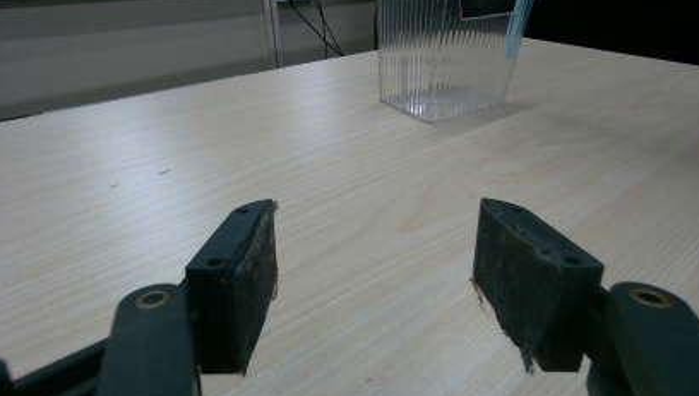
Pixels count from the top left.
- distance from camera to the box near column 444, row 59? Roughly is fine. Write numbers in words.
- two hundred ninety millimetres
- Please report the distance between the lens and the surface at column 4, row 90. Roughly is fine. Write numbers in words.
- one thousand one hundred twenty-five millimetres
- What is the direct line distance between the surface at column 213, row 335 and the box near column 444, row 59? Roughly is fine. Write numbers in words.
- two hundred seventy-six millimetres
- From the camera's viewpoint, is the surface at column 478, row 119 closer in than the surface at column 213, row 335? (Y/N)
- N
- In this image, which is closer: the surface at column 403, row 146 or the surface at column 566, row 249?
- the surface at column 566, row 249
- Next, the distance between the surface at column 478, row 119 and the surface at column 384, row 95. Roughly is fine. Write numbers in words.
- ninety-two millimetres
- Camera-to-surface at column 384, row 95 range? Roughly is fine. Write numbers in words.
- three hundred sixty-four millimetres
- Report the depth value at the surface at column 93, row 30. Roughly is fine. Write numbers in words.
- one thousand one hundred eighty millimetres
